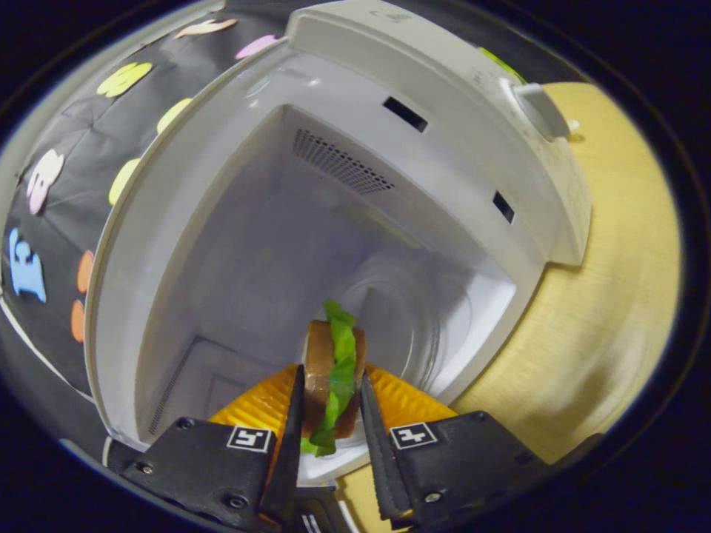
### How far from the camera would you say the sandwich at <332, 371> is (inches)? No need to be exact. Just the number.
4

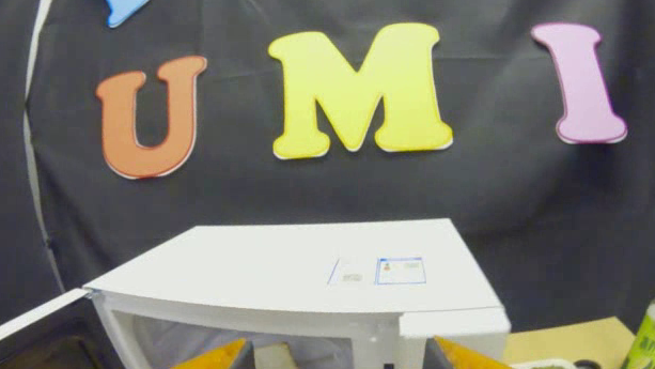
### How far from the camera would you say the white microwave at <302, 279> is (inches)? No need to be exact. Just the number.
13

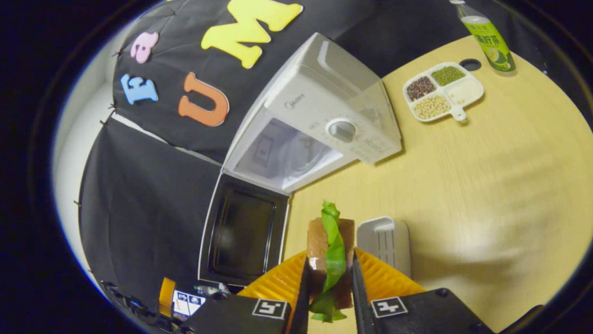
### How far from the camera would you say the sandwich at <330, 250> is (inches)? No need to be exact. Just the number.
4

